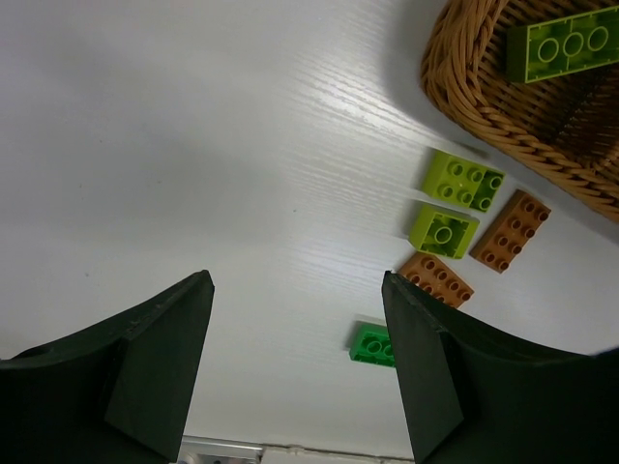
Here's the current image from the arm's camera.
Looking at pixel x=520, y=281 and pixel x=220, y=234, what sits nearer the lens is pixel x=220, y=234.
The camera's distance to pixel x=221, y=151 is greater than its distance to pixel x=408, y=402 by 5.0 inches.
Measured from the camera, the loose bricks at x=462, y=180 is 10.3 inches away.
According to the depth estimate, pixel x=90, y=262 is 10.2 inches from the camera.
